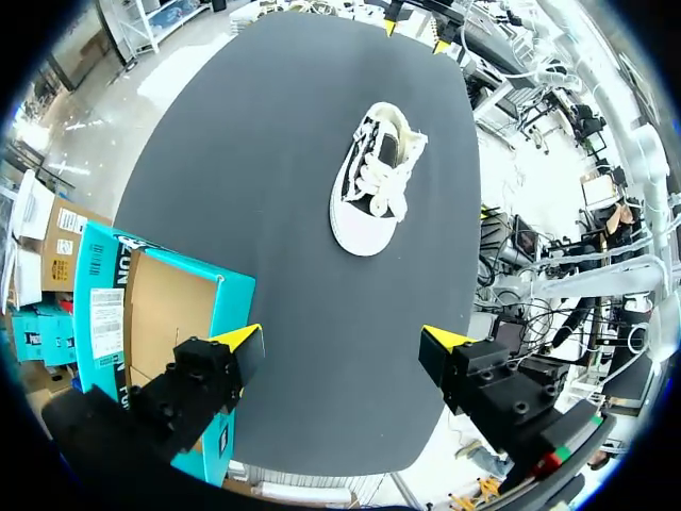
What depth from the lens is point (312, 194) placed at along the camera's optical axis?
0.331m

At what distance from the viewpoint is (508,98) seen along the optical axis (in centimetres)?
115.1

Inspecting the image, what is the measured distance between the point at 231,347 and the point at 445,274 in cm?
34.9

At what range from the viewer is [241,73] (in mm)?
342

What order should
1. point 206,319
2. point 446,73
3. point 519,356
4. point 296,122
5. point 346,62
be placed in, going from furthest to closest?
1. point 519,356
2. point 446,73
3. point 346,62
4. point 296,122
5. point 206,319

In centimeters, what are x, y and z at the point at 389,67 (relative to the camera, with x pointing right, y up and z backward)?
(11.6, 45.0, -41.0)

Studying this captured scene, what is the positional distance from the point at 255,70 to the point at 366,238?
44.1 centimetres

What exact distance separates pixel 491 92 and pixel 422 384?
2022mm

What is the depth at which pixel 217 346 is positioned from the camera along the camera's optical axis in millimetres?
79

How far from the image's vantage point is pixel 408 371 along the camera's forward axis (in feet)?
1.050

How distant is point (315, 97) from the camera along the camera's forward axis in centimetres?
35.8

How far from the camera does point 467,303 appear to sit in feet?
1.164

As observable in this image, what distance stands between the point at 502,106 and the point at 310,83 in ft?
5.516

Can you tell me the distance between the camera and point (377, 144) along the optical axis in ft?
0.848

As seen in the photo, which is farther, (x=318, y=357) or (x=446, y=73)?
(x=446, y=73)

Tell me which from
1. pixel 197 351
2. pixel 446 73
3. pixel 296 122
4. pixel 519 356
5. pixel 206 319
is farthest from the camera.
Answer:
pixel 519 356

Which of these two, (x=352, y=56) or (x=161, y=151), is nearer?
(x=161, y=151)

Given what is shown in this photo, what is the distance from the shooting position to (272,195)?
0.321 m

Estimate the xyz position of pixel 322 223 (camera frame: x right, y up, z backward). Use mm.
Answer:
(-29, 40, -328)

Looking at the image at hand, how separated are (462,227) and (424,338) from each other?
12.90 inches

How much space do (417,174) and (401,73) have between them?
0.299 meters

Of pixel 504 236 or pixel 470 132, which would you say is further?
pixel 504 236

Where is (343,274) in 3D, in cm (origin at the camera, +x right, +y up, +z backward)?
(0.1, -3.4, -32.3)
